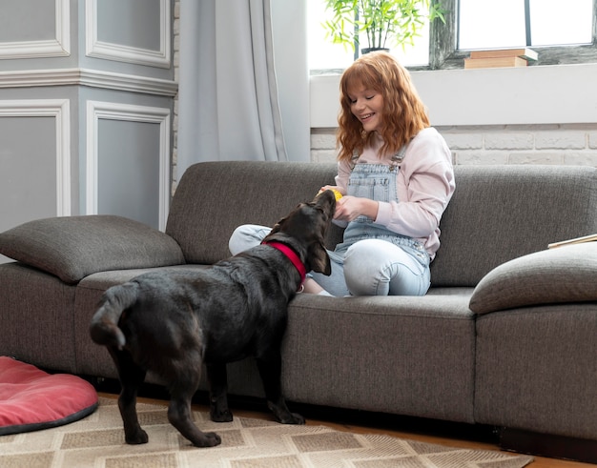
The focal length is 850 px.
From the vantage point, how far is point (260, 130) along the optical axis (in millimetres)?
3414

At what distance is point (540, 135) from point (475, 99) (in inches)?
10.6

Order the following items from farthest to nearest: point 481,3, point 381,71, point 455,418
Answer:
point 481,3 → point 381,71 → point 455,418

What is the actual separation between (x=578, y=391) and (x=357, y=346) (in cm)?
55

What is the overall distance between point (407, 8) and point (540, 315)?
174 cm

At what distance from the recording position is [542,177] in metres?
2.62

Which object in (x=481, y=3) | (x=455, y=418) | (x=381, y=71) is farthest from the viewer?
(x=481, y=3)

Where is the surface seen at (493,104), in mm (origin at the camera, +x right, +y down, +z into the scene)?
(708, -471, 3088)

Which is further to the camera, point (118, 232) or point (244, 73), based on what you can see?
point (244, 73)

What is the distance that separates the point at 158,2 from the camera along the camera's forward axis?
12.2ft

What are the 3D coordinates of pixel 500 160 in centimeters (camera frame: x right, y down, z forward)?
(74, -27, 314)

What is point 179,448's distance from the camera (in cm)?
206

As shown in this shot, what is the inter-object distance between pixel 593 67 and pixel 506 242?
2.56 feet

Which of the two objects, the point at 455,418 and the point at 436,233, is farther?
the point at 436,233

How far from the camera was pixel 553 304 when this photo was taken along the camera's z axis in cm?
200

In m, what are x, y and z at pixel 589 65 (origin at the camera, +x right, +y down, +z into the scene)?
(1.00, -0.58, 2.92)

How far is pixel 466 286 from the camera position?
264cm

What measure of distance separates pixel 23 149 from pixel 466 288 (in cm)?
194

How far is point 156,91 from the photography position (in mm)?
3695

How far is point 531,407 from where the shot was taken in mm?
1996

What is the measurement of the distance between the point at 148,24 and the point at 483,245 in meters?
1.86

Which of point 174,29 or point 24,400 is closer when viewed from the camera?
point 24,400

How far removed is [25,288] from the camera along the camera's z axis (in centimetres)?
270
